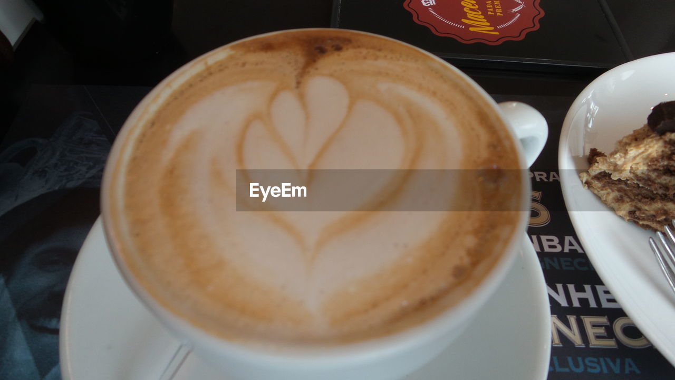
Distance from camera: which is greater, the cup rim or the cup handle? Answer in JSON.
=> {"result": "cup handle"}
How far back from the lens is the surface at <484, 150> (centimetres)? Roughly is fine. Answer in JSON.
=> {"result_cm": 13}
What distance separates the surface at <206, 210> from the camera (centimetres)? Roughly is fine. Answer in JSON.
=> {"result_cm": 12}
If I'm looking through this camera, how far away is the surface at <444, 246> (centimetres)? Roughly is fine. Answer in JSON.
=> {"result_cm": 12}
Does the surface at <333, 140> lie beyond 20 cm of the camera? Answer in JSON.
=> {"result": false}
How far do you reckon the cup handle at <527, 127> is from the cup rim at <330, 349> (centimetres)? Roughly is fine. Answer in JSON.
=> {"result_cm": 9}
